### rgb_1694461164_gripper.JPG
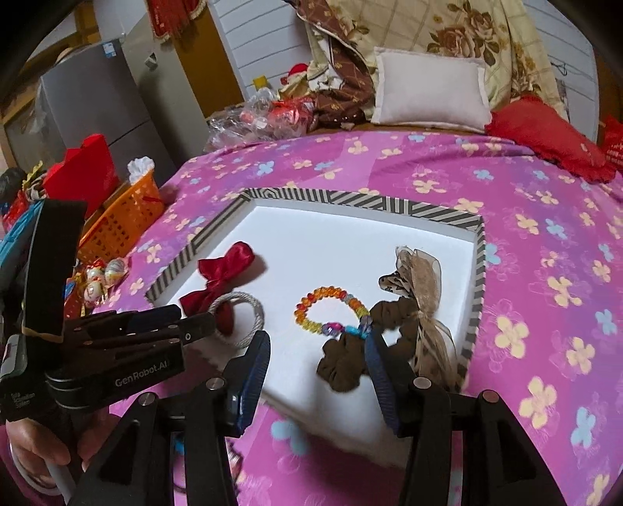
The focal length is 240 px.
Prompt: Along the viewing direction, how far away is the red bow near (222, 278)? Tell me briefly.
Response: Roughly 250 millimetres.

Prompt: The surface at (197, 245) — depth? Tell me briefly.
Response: Somewhere near 304 millimetres.

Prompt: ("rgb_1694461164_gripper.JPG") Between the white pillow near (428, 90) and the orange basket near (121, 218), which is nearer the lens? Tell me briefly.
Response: The orange basket is nearer.

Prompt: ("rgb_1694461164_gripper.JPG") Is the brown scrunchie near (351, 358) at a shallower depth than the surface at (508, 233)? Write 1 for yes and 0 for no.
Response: 1

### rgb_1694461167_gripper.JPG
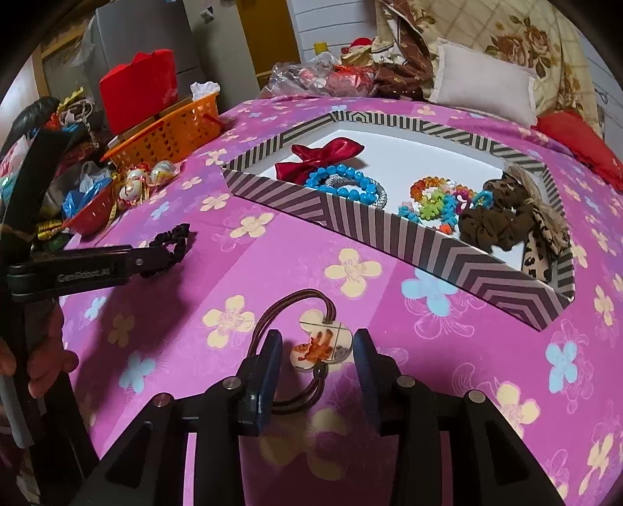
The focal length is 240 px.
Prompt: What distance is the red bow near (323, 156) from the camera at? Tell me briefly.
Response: Approximately 238 millimetres.

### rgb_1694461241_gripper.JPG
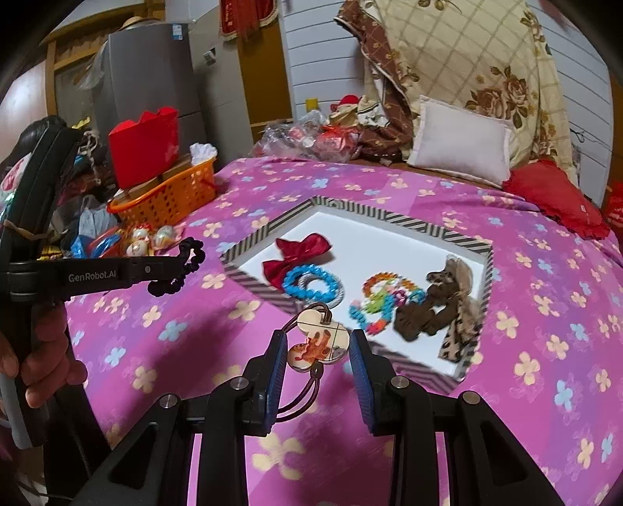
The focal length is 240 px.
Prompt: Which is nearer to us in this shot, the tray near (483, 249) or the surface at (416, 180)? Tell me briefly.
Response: The tray near (483, 249) is in front.

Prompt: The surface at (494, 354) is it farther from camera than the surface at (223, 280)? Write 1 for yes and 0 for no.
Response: 0

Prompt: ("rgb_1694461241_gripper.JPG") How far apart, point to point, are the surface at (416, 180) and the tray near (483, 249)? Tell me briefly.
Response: About 347 millimetres, straight-line.

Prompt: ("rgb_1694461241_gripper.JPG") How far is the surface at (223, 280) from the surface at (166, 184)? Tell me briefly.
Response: It comes to 333 millimetres.

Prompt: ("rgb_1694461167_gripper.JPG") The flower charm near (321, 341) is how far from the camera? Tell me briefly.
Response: About 128 millimetres.

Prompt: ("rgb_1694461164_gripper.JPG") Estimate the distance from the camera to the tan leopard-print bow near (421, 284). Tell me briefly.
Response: It's 165 millimetres away.

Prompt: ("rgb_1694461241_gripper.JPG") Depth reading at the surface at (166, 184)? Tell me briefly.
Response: The surface at (166, 184) sits about 464 millimetres away.

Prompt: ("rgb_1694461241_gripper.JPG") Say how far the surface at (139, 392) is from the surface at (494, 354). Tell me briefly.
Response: Estimated: 408 millimetres.

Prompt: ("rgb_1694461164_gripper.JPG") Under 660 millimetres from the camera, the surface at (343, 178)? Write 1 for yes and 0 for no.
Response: 1

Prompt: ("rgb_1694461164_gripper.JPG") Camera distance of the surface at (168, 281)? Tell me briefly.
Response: It's 275 millimetres away.

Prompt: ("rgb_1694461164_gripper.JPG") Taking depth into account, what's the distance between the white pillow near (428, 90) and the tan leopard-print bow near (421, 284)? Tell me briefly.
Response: roughly 757 millimetres

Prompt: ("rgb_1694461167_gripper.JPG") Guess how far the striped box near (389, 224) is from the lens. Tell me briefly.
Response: I'd say 140 millimetres.

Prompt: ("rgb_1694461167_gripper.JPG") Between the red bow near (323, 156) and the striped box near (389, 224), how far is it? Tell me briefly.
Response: About 144 millimetres apart.

